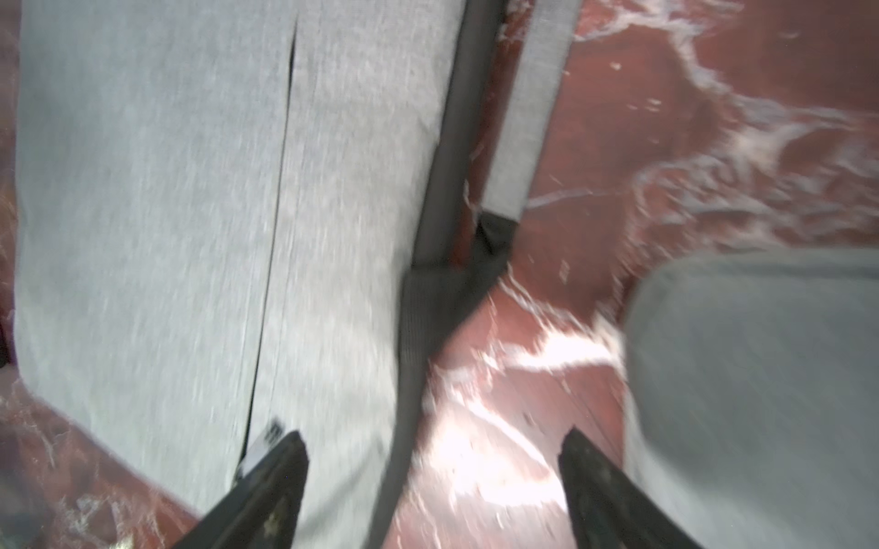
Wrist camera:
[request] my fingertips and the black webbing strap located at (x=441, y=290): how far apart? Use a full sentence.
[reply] The black webbing strap located at (x=441, y=290) sits 5.4cm from the gripper's fingertips.
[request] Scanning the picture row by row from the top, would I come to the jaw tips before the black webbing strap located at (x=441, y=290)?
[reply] No.
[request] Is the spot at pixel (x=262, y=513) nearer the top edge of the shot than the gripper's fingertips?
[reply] No.
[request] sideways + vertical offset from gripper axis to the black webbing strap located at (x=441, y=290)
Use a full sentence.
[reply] The sideways and vertical offset from the gripper's axis to the black webbing strap located at (x=441, y=290) is 0.2cm to the right and 2.4cm up.
